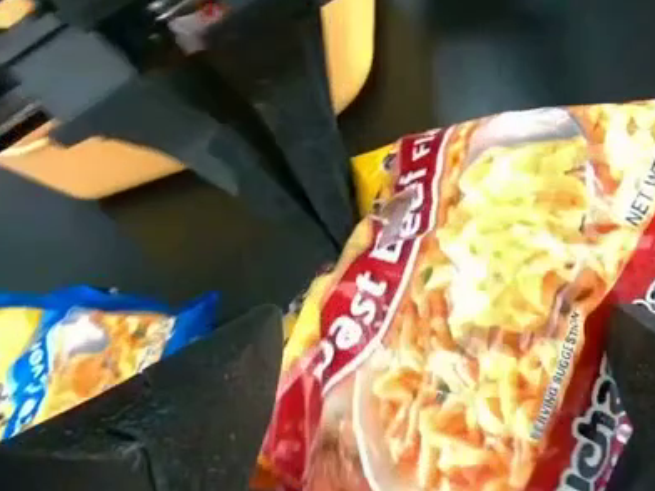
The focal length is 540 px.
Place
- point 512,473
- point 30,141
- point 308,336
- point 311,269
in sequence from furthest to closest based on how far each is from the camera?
point 30,141
point 311,269
point 308,336
point 512,473

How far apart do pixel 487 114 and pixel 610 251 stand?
0.378 ft

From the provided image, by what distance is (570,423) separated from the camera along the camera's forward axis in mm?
99

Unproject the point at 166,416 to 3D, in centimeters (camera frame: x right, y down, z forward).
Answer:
(-1.9, 2.0, 6.8)

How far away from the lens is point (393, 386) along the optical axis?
11.2 cm

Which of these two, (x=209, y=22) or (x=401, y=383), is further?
(x=209, y=22)

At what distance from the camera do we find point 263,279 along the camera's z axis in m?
0.220

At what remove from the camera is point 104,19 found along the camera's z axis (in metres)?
0.126

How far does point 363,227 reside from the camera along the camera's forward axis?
13.4 cm

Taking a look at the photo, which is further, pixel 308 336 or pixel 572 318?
pixel 308 336

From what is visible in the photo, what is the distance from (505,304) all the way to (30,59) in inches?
4.58

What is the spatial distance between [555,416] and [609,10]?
0.573 ft

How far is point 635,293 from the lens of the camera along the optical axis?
103 millimetres

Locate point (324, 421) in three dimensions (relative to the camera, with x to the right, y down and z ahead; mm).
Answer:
(0, 38, 119)

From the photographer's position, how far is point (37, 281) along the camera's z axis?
299 mm

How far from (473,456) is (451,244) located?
1.66 inches

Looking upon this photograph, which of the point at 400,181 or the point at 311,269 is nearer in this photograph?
the point at 400,181

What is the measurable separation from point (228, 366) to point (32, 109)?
0.104 metres

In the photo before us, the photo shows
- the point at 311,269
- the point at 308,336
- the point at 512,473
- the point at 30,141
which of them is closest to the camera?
the point at 512,473

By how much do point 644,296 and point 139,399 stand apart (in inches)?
3.69

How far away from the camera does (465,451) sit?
4.02 inches

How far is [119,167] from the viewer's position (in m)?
0.268

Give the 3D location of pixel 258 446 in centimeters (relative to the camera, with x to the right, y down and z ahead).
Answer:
(-1.1, 3.4, 9.5)
